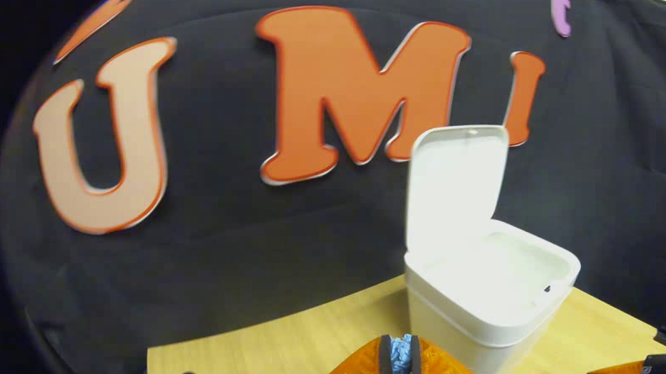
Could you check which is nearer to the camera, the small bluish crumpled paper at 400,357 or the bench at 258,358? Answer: the small bluish crumpled paper
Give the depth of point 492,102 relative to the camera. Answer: 0.511m
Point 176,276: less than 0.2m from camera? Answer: no
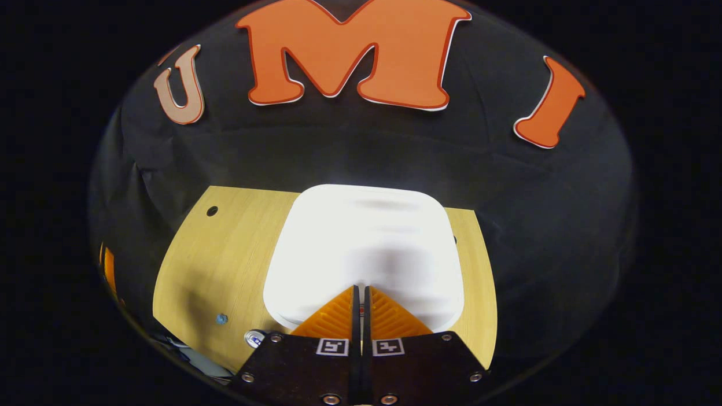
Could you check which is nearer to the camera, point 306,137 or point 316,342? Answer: point 316,342
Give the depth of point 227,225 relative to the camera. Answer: 0.509m
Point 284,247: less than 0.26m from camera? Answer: yes
